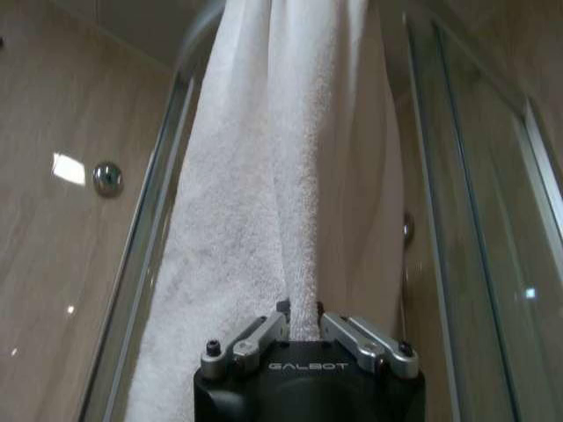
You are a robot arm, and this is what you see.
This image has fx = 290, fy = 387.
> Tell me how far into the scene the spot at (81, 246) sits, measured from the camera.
It's 92.2 cm away.
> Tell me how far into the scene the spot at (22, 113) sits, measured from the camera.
It's 94.4 cm away.
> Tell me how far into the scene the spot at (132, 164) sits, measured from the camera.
It's 107.7 cm away.
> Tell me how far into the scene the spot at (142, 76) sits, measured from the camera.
It's 119.9 cm away.
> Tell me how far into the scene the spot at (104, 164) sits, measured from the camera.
It's 102.2 cm away.
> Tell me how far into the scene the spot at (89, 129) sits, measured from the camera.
It's 103.6 cm away.
